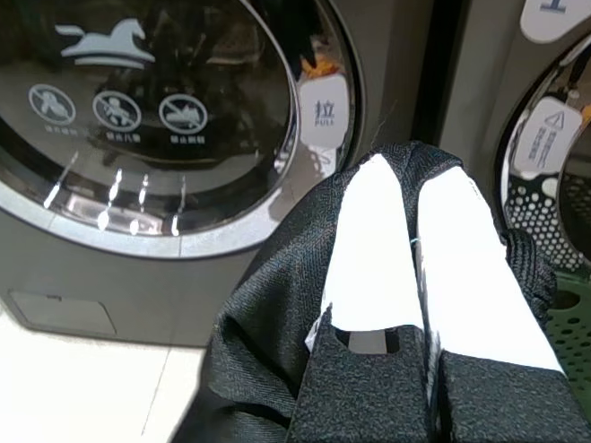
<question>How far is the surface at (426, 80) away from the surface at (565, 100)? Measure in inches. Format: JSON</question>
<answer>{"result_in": 6.1}</answer>
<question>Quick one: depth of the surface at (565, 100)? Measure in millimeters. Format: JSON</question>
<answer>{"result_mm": 554}</answer>
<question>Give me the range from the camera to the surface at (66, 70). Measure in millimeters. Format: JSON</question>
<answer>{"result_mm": 647}</answer>
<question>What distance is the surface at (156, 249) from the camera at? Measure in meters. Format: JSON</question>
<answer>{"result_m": 0.845}</answer>
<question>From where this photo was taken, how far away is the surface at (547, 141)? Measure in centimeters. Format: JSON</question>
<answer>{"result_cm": 59.3}</answer>
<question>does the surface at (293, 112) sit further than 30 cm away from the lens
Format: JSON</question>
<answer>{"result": true}</answer>
